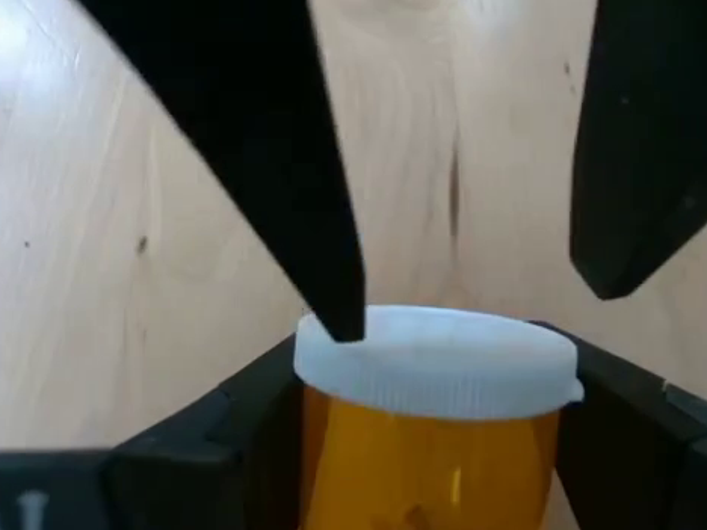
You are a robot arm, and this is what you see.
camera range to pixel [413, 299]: 13.0 centimeters
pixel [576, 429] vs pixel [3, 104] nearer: pixel [576, 429]
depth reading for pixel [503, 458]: 6.9 centimeters
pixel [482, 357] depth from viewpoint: 7.1 centimeters
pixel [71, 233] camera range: 15.0 centimeters
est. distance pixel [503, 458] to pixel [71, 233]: 13.8 centimeters
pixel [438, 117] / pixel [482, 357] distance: 10.1 centimeters
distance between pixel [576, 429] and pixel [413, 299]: 5.7 centimeters
